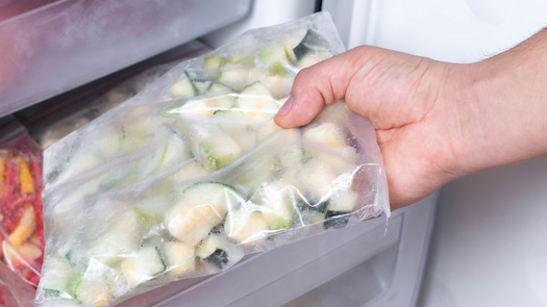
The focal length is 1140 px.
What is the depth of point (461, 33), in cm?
80.7
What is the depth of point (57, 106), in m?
1.017
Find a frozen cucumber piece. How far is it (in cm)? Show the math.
Pixel: (200, 210)
Edges: (170, 233), (232, 187)
Apparent size = √((232 − 170)² + (233 − 187)²) = 77 px
Physical size ≈ 4.8 cm
Distance = focal length × physical size / apparent size = 1140 × 4.8 / 77 = 71.1 cm
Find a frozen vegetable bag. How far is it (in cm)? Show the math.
Pixel: (203, 175)
Edges: (44, 265), (341, 103)
Apparent size = √((341 − 44)² + (265 − 103)²) = 338 px
Physical size ≈ 21.9 cm
Distance = focal length × physical size / apparent size = 1140 × 21.9 / 338 = 73.9 cm
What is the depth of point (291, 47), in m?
0.805
